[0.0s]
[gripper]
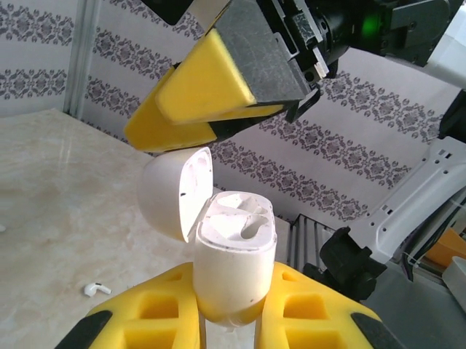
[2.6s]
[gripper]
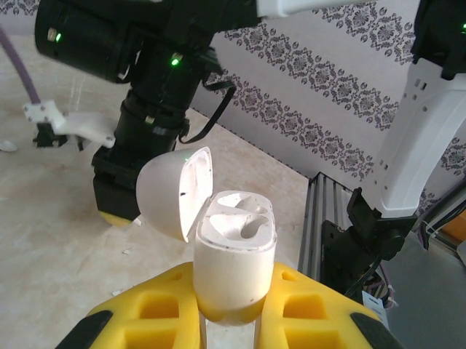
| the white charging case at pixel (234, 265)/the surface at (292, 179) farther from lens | The surface at (292, 179) |
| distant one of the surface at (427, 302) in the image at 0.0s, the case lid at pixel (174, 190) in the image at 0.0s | The surface at (427, 302) in the image at 0.0s |
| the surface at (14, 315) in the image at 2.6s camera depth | 23.8 cm |
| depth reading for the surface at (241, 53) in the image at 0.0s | 12.1 cm |
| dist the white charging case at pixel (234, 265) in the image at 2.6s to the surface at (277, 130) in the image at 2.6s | 70.5 cm |
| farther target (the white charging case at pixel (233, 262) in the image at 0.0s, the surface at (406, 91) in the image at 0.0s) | The surface at (406, 91) in the image at 0.0s |
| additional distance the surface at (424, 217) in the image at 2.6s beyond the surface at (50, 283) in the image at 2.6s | 45.2 cm |
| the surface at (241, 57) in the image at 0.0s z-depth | 12.1 cm |
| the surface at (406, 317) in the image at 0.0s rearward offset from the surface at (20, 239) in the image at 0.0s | 17.8 cm |
